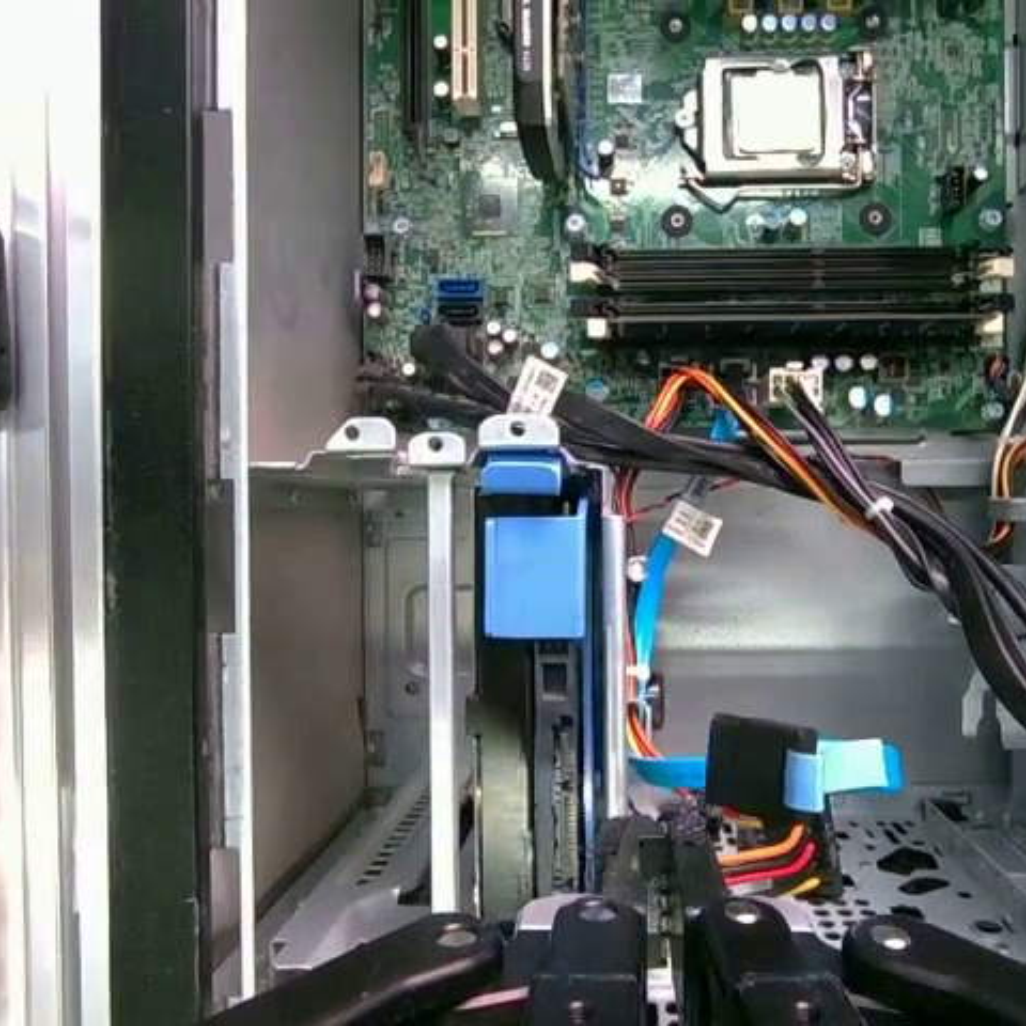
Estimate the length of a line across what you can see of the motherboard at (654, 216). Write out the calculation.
Real size ≈ 24.2 cm
Opposite edges: (366, 216), (1005, 216)
Size in the image = 1005 − 366 = 639 px
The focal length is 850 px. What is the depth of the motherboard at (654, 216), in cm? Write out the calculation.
Depth = focal length × real size ÷ size in the image = 850 × 24.2 ÷ 639 = 32.2 cm
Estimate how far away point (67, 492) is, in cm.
34.4
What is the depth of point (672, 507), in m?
0.282
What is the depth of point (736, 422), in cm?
28.4
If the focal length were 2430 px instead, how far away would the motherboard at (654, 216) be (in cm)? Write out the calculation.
Depth = focal length × real size ÷ size in the image = 2430 × 24.2 ÷ 639 = 92.0 cm
